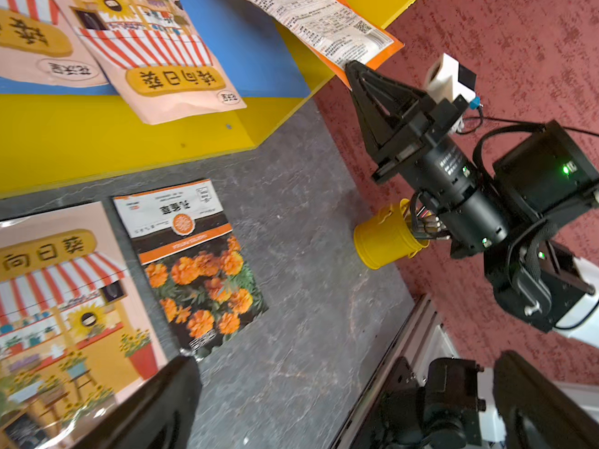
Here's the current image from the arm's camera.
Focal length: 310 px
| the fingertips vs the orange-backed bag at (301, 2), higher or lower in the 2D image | Lower. |
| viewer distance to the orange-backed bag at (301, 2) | 0.325 m. |
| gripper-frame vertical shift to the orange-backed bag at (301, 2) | Up 0.110 m. |
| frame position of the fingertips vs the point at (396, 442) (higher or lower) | Higher. |
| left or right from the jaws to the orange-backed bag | Left. |
